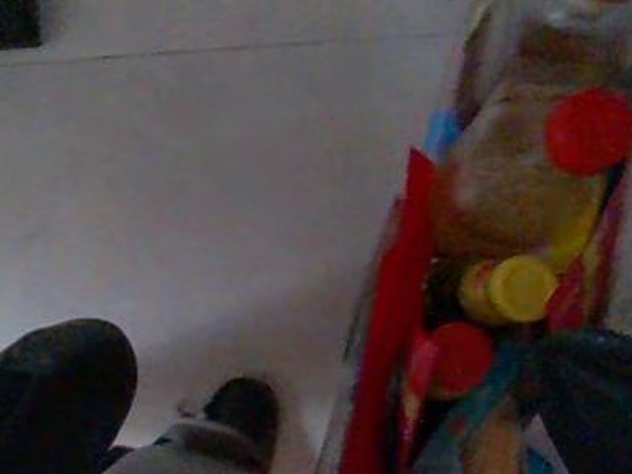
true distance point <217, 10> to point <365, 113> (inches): 7
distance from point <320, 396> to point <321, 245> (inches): 6
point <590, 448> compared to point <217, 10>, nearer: point <590, 448>
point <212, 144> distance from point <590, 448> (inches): 22
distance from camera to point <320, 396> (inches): 24
